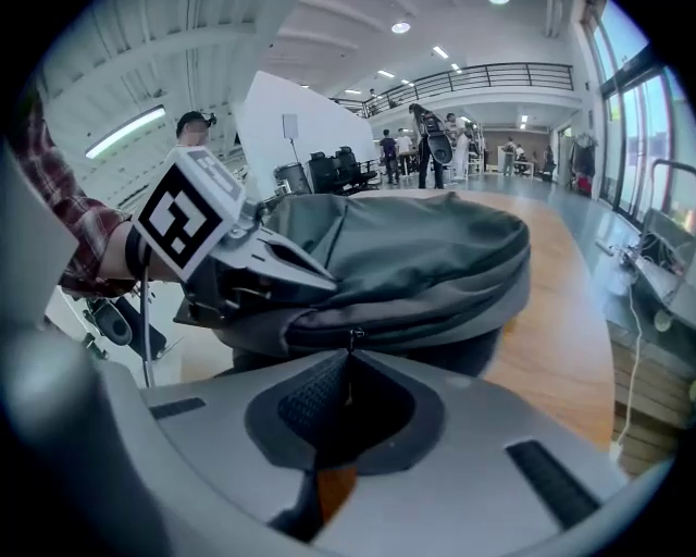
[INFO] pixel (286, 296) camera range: 15.7 cm
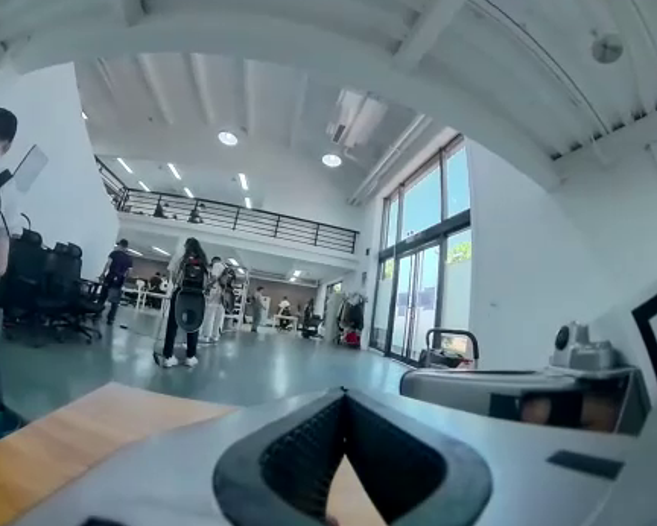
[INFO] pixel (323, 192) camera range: 671.2 cm
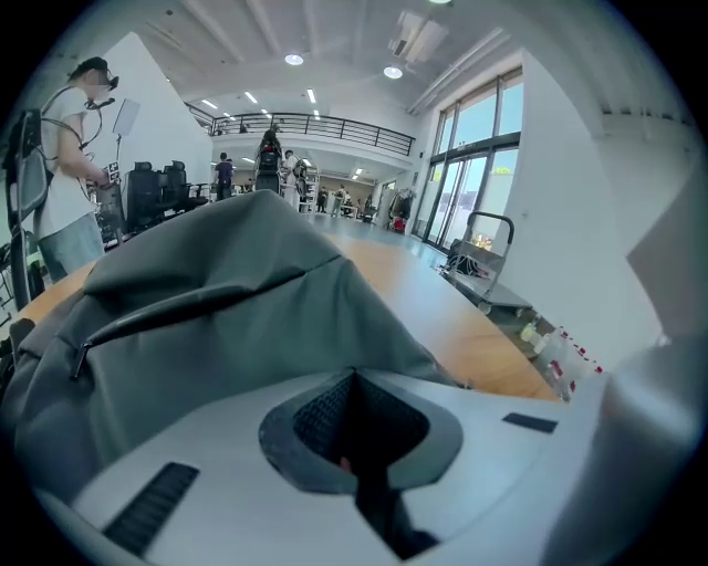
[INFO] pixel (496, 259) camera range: 118.6 cm
